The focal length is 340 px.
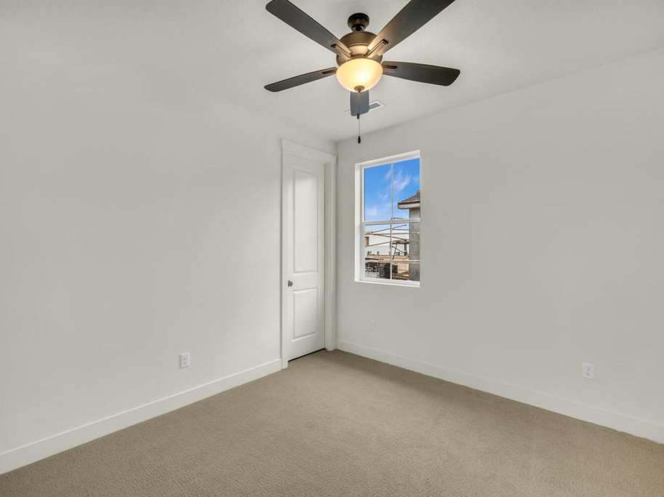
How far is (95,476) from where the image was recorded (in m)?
1.92

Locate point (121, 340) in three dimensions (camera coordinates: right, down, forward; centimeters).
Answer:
(-149, 65, 241)

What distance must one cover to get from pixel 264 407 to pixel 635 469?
7.95 ft

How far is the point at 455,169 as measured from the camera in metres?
3.19

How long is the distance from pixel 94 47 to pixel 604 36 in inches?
127

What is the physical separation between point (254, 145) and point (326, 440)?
8.57 ft

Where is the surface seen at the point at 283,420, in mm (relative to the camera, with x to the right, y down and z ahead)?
(-363, 1282, 2533)

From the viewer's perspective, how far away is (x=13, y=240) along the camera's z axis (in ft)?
6.49

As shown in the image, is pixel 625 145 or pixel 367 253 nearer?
pixel 625 145

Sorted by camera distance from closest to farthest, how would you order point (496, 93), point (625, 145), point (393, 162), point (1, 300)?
1. point (1, 300)
2. point (625, 145)
3. point (496, 93)
4. point (393, 162)

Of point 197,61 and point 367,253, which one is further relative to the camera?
point 367,253

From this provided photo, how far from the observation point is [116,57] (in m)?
2.35

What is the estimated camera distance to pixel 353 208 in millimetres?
4012

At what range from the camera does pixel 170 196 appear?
2682mm

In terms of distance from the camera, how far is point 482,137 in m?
3.01

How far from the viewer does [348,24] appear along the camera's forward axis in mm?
1887

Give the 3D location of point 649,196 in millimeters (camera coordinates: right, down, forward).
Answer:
(2129, -351, 2279)

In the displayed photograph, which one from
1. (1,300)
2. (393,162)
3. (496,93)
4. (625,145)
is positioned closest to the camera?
(1,300)

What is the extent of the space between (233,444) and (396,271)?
2.33 m

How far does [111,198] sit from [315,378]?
2.33m

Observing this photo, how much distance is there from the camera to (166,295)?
105 inches

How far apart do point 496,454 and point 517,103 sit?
262 cm

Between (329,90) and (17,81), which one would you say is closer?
(17,81)
